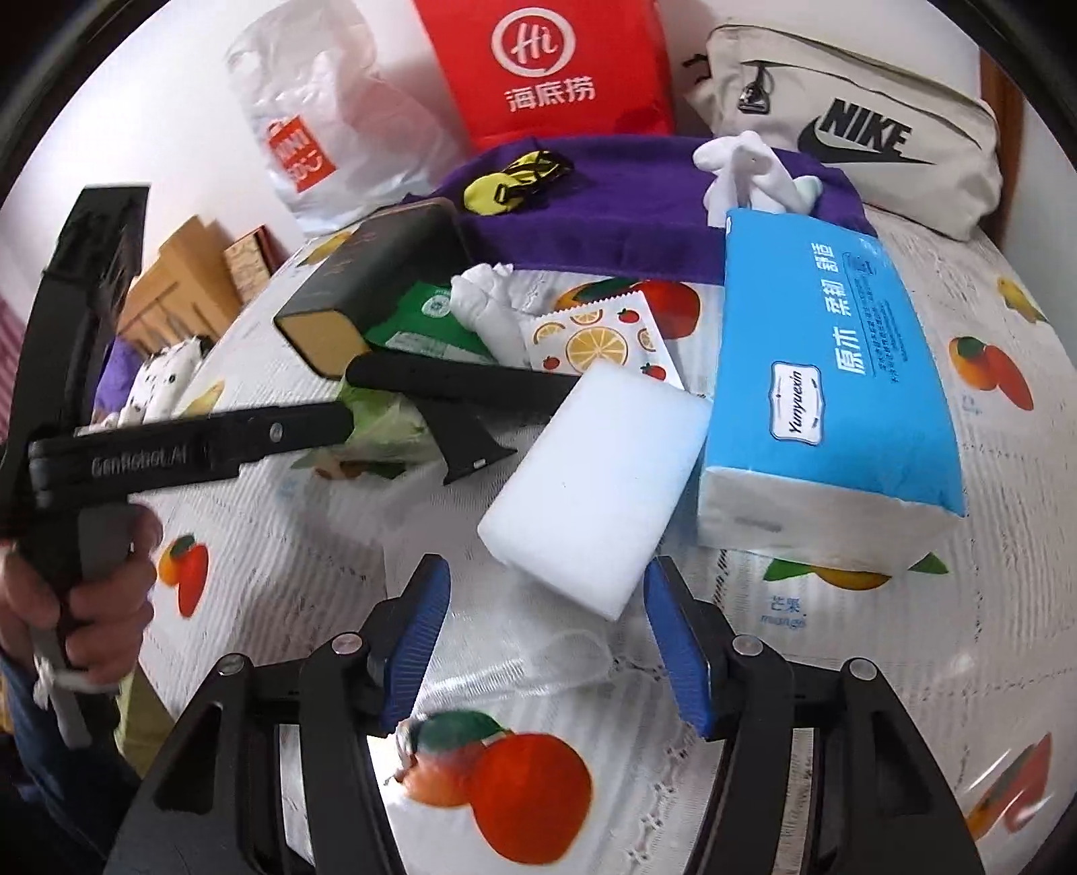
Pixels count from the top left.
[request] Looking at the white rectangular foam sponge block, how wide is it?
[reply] 0.049 m, roughly.
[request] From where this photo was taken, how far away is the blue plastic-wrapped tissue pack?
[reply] Estimated at 0.099 m.
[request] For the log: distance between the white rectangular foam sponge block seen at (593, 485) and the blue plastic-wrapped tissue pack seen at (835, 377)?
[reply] Somewhere around 0.082 m.
